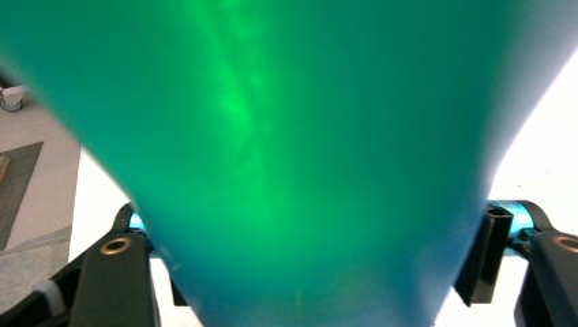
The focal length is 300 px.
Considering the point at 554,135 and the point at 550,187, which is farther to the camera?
the point at 554,135

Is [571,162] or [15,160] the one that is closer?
[571,162]

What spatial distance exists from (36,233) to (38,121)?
2.868 ft

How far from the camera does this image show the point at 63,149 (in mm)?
1419

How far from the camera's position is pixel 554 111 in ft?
0.737

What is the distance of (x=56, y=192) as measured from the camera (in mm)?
1206

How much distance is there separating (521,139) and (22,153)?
190.7 cm

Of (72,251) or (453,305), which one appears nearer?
(453,305)

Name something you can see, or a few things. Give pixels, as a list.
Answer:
- bottle (293, 149)

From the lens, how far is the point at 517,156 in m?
0.197

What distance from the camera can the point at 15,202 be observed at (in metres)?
1.191

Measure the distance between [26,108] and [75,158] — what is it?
0.766 meters

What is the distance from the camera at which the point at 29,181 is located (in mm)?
1275

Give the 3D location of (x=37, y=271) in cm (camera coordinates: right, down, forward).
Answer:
(-21.6, 9.4, 25.3)

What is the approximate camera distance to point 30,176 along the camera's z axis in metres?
1.299

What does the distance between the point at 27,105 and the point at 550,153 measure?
2.376 meters

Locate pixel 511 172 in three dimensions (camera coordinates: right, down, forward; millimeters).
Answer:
(143, 6, 188)

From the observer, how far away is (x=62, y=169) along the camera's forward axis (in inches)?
51.67
